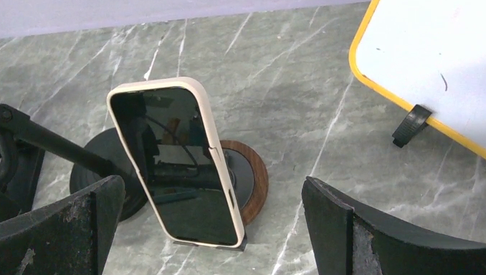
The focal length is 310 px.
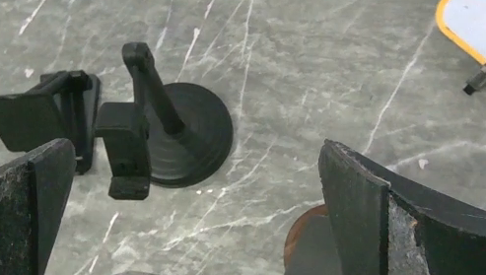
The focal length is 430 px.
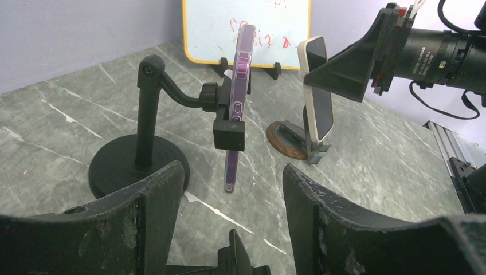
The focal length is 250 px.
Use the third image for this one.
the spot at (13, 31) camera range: 311 millimeters
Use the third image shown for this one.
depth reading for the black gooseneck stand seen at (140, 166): 283 millimeters
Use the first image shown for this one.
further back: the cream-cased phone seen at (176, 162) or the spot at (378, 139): the spot at (378, 139)
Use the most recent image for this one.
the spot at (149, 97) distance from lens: 220 millimeters
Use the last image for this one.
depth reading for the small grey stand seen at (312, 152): 402 millimeters
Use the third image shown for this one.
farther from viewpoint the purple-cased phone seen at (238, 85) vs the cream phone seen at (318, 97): the cream phone
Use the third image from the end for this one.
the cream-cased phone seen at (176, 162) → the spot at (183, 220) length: 61 millimeters
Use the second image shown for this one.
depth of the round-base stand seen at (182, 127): 419 millimeters
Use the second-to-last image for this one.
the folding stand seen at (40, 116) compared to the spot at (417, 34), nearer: the folding stand seen at (40, 116)
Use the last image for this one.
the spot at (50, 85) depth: 360 millimeters
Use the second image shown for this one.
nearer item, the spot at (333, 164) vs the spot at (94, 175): the spot at (333, 164)
